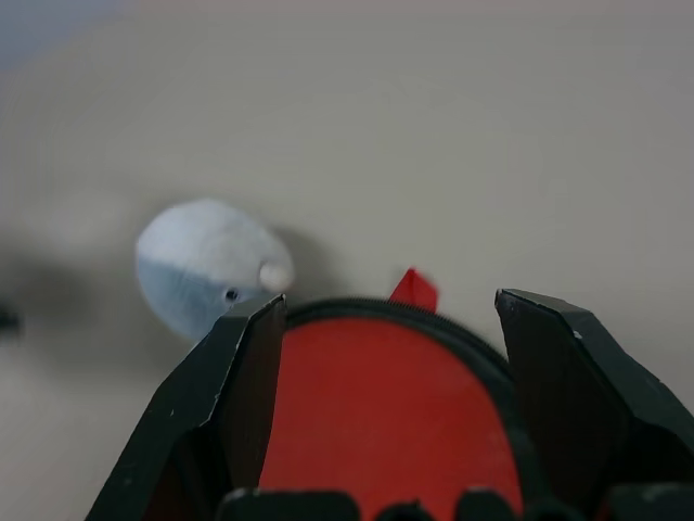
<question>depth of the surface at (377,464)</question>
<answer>17.9 cm</answer>
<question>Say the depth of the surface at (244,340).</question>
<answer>7.3 cm</answer>
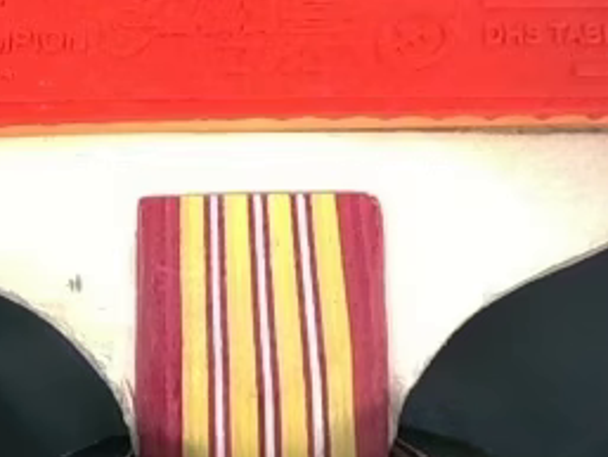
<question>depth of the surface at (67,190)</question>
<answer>9.8 cm</answer>
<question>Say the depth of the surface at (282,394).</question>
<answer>8.8 cm</answer>
